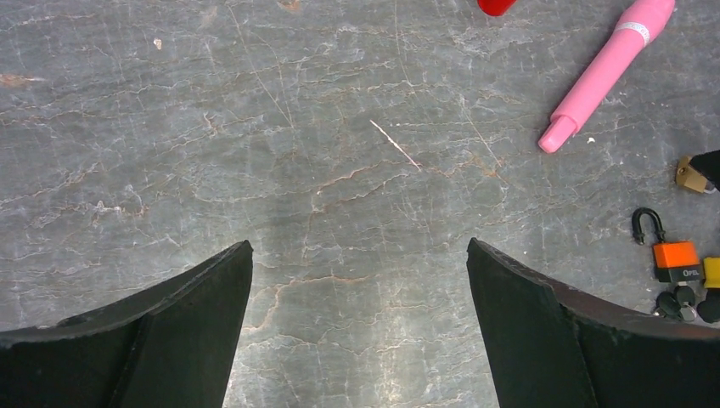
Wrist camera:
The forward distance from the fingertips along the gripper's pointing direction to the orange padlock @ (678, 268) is 4.6 inches.
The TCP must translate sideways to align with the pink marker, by 12.0 inches right.
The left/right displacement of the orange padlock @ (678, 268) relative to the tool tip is 13.5 inches right.
